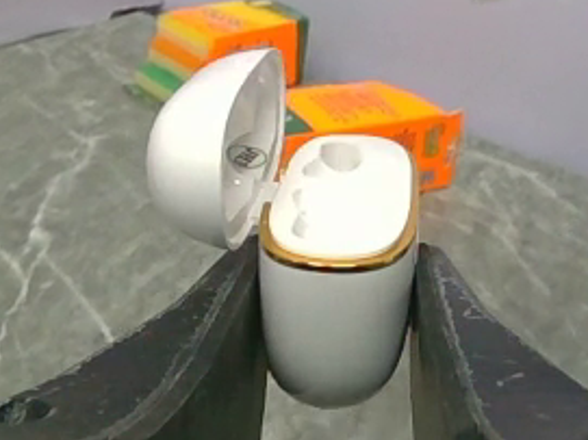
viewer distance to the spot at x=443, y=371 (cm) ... 9
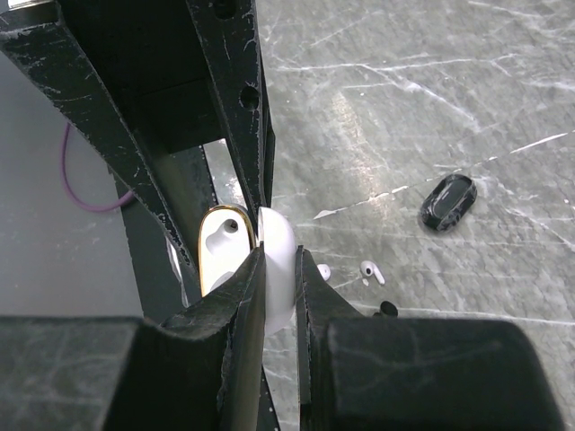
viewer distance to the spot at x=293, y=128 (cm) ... 43
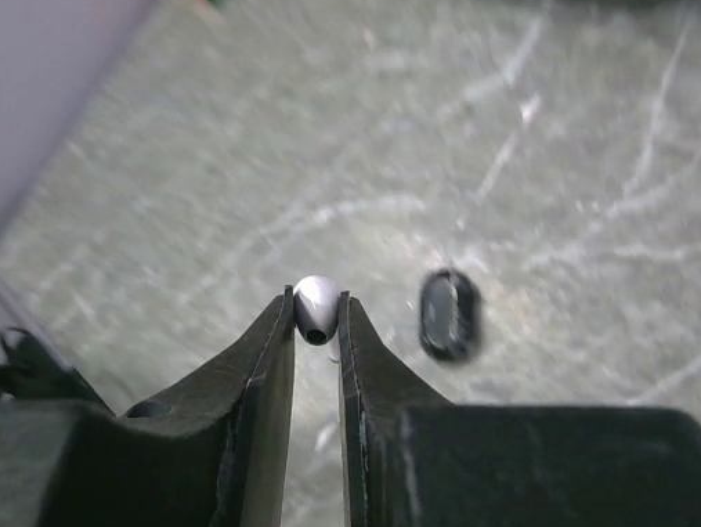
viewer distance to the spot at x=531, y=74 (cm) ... 44
